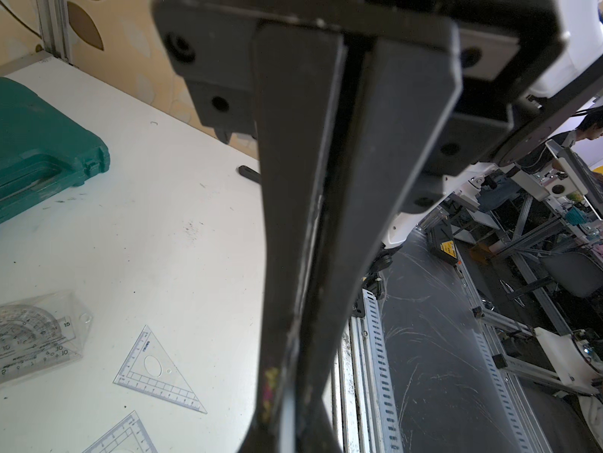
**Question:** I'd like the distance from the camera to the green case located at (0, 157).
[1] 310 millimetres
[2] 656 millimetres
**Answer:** 1

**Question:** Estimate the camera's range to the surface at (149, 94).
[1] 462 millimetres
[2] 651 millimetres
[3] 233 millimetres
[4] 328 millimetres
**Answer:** 2

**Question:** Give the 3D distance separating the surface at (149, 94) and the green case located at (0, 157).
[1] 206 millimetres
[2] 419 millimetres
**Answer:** 2

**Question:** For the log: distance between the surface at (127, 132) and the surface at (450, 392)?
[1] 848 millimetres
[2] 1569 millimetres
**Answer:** 1

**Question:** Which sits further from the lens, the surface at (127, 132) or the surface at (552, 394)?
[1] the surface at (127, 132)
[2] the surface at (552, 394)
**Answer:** 2

